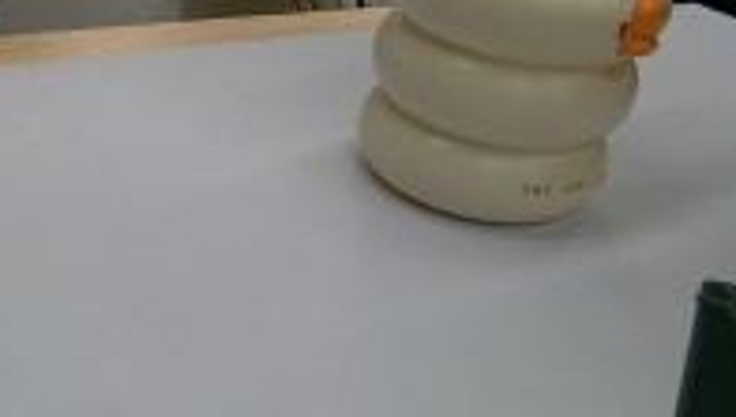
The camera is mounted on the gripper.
Could you estimate how far the surface at x=174, y=242 is from the camera in cm?

Approximately 28.4 centimeters

Which has the larger distance to the camera, the surface at x=328, y=80 or the surface at x=392, y=279?

The surface at x=328, y=80

What distance separates the surface at x=422, y=231 from the camera in cm?

Approximately 32.5 centimeters

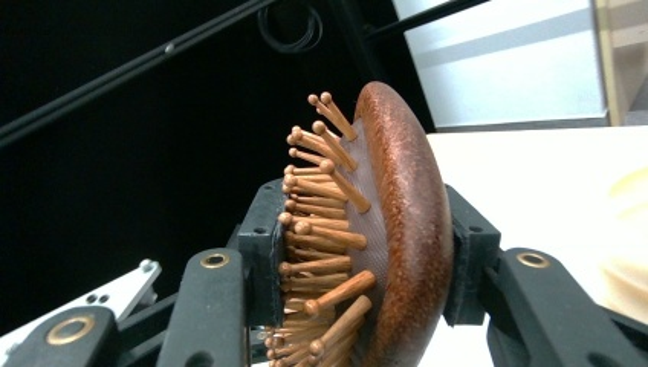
Could you estimate how far the surface at x=454, y=68 is from the camera in cm?

Approximately 150.3 centimeters

Which has the larger distance to the camera, the surface at x=436, y=86 or the surface at x=115, y=156?

The surface at x=436, y=86

What distance separates the surface at x=191, y=118 from the camera in cm?

Approximately 119.6 centimeters

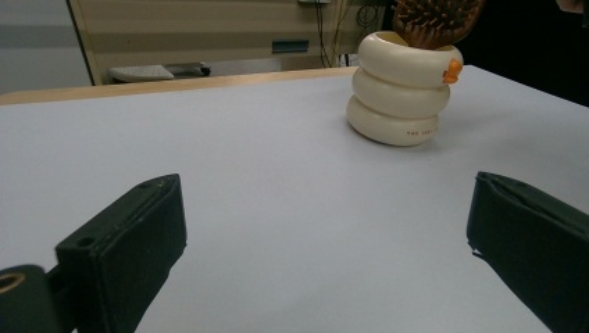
Could you estimate how far the surface at x=243, y=303 is from the camera in cm?

Approximately 16.4 centimeters

Which has the larger distance to the camera, the surface at x=413, y=29 or the surface at x=102, y=18?

The surface at x=102, y=18

What distance separates the surface at x=221, y=65 from the camera in cm?

Approximately 203.8 centimeters

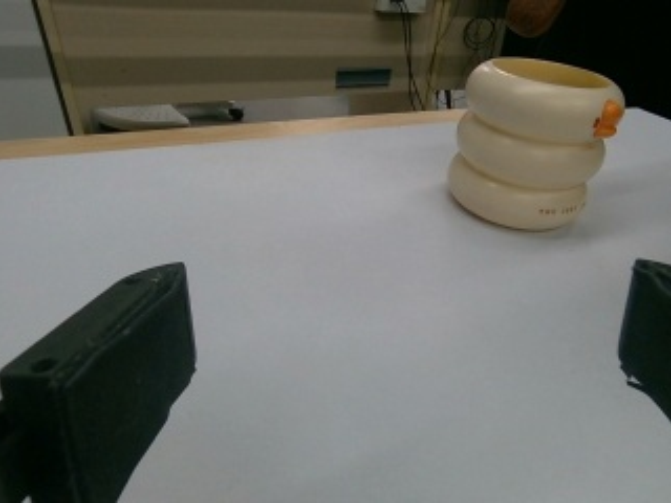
Could you estimate how far the surface at x=282, y=480 is from the camera in cm?

Approximately 16.1 centimeters

Which has the larger distance to the camera, the surface at x=596, y=105 or the surface at x=598, y=449?

The surface at x=596, y=105

What distance separates the surface at x=9, y=28 from the camera in cm?

Approximately 109.4 centimeters

